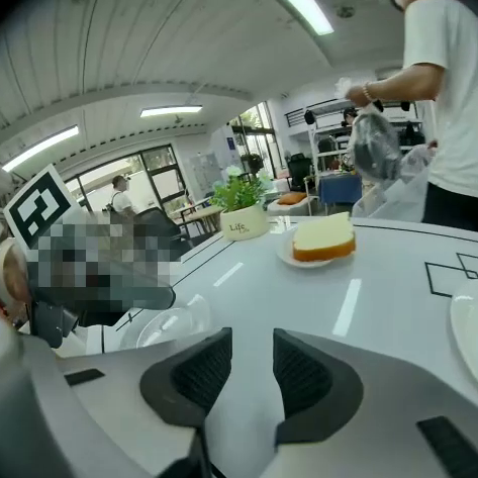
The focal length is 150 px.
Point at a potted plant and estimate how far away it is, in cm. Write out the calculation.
Pixel: (244, 220)
Opposite edges: (235, 176), (242, 238)
Apparent size = sqrt((242 - 235)^2 + (238 - 176)^2) = 62 px
True size: about 15.4 cm
Depth = focal length * true size / apparent size = 150 * 15.4 / 62 = 37.3 cm
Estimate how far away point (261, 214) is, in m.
0.382
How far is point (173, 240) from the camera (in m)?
1.321
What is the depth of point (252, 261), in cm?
29.5
